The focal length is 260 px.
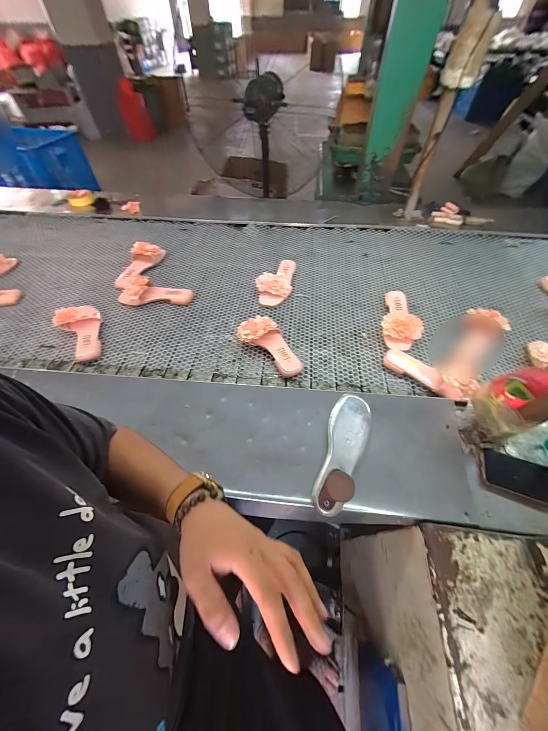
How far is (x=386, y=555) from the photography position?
591 millimetres

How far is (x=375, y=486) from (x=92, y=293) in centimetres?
103.8

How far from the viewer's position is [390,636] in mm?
534

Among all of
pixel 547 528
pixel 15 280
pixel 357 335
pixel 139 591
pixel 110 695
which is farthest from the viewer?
pixel 15 280

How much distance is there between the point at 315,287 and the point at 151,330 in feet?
1.830

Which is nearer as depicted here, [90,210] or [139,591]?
[139,591]

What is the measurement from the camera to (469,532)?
0.456m

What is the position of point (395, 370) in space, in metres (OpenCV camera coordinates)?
(0.322, 0.013, 0.685)

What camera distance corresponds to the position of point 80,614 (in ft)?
0.712

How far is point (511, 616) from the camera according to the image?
392mm

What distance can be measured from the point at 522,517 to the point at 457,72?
1.039 m

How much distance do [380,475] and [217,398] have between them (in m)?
0.383

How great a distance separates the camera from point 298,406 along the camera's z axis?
585 millimetres

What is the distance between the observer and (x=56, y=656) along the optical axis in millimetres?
191

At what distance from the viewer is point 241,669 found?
435mm

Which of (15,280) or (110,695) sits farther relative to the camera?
(15,280)

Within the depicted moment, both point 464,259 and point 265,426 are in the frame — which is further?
point 464,259

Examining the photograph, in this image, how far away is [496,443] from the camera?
0.537 meters

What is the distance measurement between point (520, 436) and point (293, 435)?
495 mm

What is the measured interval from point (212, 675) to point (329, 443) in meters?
0.425

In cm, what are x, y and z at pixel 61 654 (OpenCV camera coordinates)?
(-16.0, 21.8, 19.5)

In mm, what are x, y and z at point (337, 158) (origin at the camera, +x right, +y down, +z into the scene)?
(319, -1036, 1299)

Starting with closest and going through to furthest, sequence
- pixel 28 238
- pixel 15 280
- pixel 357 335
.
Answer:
pixel 357 335
pixel 15 280
pixel 28 238
